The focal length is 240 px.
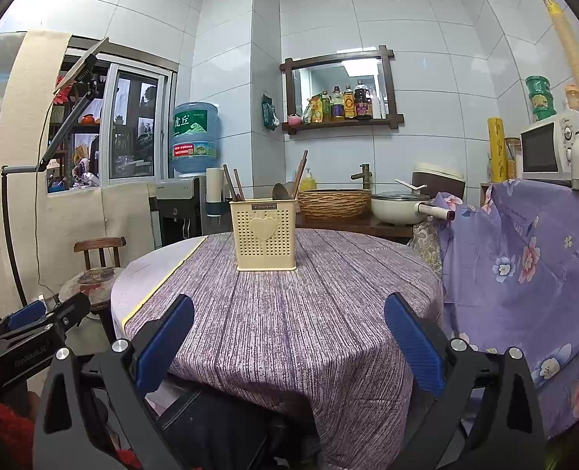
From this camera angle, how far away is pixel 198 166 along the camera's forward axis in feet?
3.665

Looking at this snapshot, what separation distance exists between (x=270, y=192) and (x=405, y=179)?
2.628ft

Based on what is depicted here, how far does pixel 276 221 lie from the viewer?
48.5cm

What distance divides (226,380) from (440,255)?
87.6 centimetres

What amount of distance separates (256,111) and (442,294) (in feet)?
3.974

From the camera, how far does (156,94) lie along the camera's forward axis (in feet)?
3.514

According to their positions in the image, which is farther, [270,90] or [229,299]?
[270,90]

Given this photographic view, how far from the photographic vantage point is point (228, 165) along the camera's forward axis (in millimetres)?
1243

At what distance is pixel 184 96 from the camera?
123.6 cm

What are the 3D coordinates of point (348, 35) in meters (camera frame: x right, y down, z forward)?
(0.397, -1.315, 1.128)

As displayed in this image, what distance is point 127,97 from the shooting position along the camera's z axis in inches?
36.05

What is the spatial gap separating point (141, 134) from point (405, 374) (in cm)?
148.7

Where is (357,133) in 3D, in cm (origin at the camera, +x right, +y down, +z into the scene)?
(40.8, -60.5, 129.5)

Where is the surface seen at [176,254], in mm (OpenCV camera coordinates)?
(-325, 59, 630)

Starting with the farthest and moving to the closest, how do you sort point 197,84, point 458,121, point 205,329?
point 197,84 → point 458,121 → point 205,329

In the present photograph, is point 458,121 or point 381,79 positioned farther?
point 381,79

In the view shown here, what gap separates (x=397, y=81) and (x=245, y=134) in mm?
974

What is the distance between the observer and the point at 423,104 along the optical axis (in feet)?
3.555

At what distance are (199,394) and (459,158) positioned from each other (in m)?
1.526

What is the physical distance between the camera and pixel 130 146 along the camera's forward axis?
40.10 inches

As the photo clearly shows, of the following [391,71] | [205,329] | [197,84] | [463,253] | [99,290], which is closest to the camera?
[205,329]

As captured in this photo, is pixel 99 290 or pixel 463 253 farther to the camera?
pixel 463 253

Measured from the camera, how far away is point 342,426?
0.780 ft
